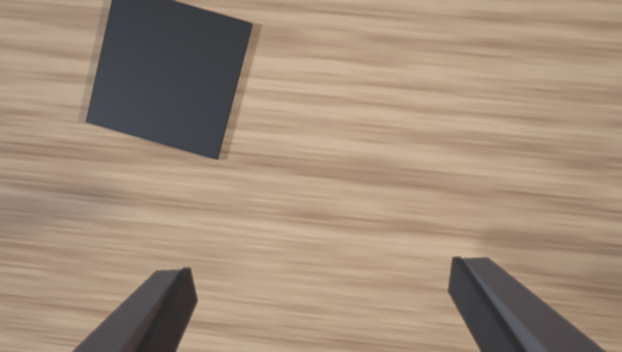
How far is the point at (54, 70) from me, looking through this camera? I need it in cm.

16.2 cm

Q: distance between the point at (422, 336) and the tile at (169, 73)? I need it in cm.

17.9 cm

Camera distance of the tile at (169, 73)? I need it in cm.

15.7 cm

Kindly provide the distance between the point at (54, 70) and the point at (389, 158). I need it in cm.

16.8 cm

What distance separates the point at (422, 336) from the camera? I need it in cm.

16.7 cm

From where this photo was taken, how far away is the point at (53, 320)? I need it in cm.

17.4 cm

Looking at this photo, what's the depth of the point at (389, 158)? I need it in cm.

16.0 cm

